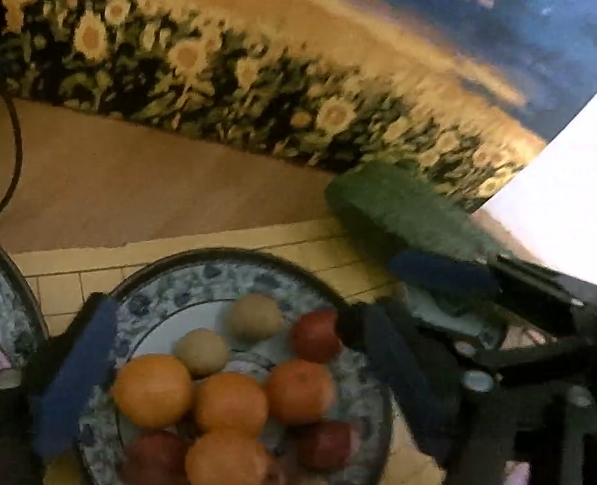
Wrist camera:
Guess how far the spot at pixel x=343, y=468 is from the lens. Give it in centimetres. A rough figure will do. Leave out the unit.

18

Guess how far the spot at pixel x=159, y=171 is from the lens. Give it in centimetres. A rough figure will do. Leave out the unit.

24

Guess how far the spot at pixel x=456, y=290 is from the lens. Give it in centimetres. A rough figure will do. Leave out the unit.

20

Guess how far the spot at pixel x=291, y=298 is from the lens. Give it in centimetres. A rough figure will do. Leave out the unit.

23

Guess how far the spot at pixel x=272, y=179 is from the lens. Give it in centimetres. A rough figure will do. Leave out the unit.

29

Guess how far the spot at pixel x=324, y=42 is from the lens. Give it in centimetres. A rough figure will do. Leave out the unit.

21

